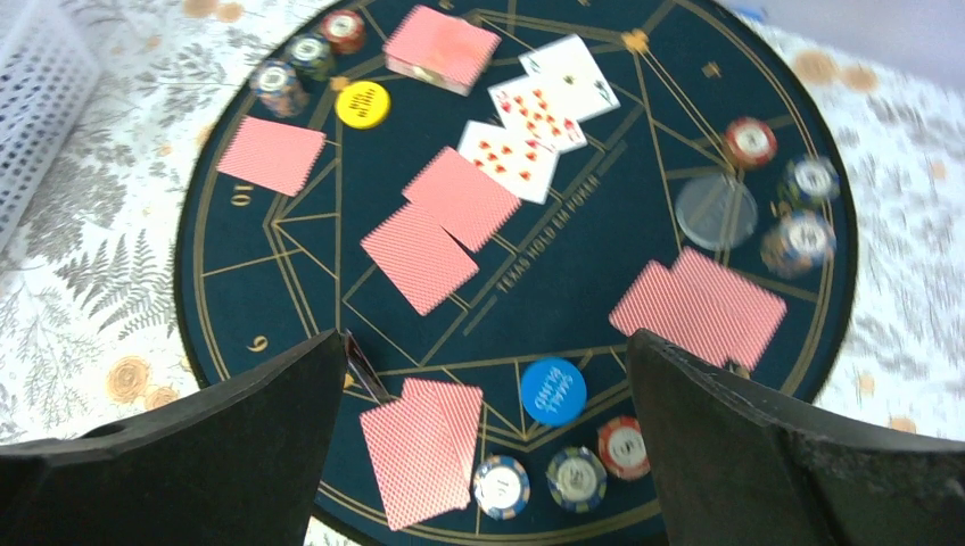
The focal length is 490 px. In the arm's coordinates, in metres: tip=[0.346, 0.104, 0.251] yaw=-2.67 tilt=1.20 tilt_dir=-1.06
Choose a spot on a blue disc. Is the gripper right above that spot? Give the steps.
Blue disc: at (551, 386)
Going straight down, the gripper lands at: (517, 402)
Gap right in the image ≈ 0.027 m
Gap up in the image ≈ 0.011 m
Image right, in the arm's axes = (cos(yaw), sin(yaw)) = (cos(-2.67), sin(-2.67)) = (-0.891, -0.454)
Image up, in the arm's axes = (-sin(yaw), cos(yaw)) = (0.454, -0.891)
Move = gap right × image right + gap up × image up = 0.027 × (-0.891, -0.454) + 0.011 × (0.454, -0.891) = (-0.019, -0.022) m
New position = tip + move = (0.346, 0.104) + (-0.019, -0.022) = (0.327, 0.082) m
Length of the move = √((-0.019)² + (-0.022)²) = 0.029 m
Lined up (within 0.02 m)? 0.029 ≥ 0.02, so no
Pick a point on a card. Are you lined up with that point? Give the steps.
Card: at (527, 102)
Going straight down, the gripper lands at: (517, 402)
Gap right in the image ≈ 0.016 m
Gap up in the image ≈ 0.273 m
Image right, in the arm's axes = (cos(yaw), sin(yaw)) = (cos(-2.67), sin(-2.67)) = (-0.891, -0.454)
Image up, in the arm's axes = (-sin(yaw), cos(yaw)) = (0.454, -0.891)
Move = gap right × image right + gap up × image up = 0.016 × (-0.891, -0.454) + 0.273 × (0.454, -0.891) = (0.110, -0.251) m
New position = tip + move = (0.346, 0.104) + (0.110, -0.251) = (0.456, -0.147) m
Length of the move = √(0.110² + (-0.251)²) = 0.274 m
Lined up (within 0.02 m)? 0.274 ≥ 0.02, so no
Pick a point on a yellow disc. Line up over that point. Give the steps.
Yellow disc: at (363, 101)
Going straight down, the gripper lands at: (517, 402)
Gap right in the image ≈ -0.142 m
Gap up in the image ≈ 0.281 m
Image right, in the arm's axes = (cos(yaw), sin(yaw)) = (cos(-2.67), sin(-2.67)) = (-0.891, -0.454)
Image up, in the arm's axes = (-sin(yaw), cos(yaw)) = (0.454, -0.891)
Move = gap right × image right + gap up × image up = -0.142 × (-0.891, -0.454) + 0.281 × (0.454, -0.891) = (0.254, -0.186) m
New position = tip + move = (0.346, 0.104) + (0.254, -0.186) = (0.600, -0.082) m
Length of the move = √(0.254² + (-0.186)²) = 0.315 m
Already lined up (within 0.02 m)? 0.315 ≥ 0.02, so no
